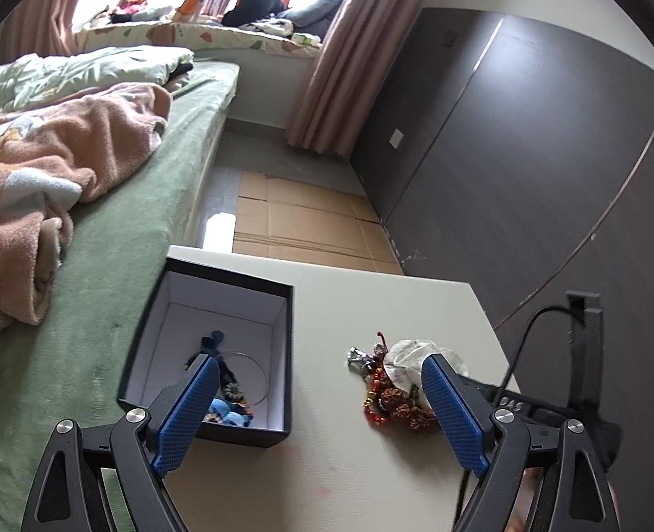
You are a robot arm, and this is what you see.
[INFO] viewer distance to the dark wardrobe near (546, 165) (m): 0.579
[INFO] distance to the bed near (100, 258) minus distance to the white table near (339, 487) (m): 0.050
[INFO] the surface at (222, 156) distance to camera (m): 1.304
[INFO] distant one of the open black box near (286, 326), the surface at (281, 158): surface at (281, 158)
[INFO] camera depth of the surface at (238, 431) (m): 0.133
[INFO] the surface at (223, 304) or the surface at (401, 240) in front: surface at (223, 304)
[INFO] est. distance the dark wardrobe near (546, 165) to the white table near (339, 487) (m): 0.860
[INFO] measured distance the open black box near (286, 326) to the bed near (100, 258) (m): 0.210
